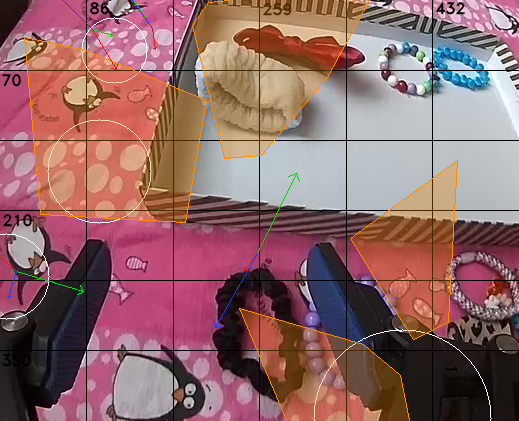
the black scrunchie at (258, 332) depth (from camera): 21.0cm
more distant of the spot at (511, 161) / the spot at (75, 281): the spot at (511, 161)
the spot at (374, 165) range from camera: 27.0cm
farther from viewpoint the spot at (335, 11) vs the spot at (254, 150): the spot at (335, 11)
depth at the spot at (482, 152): 28.7cm
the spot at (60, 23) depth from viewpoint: 31.5cm
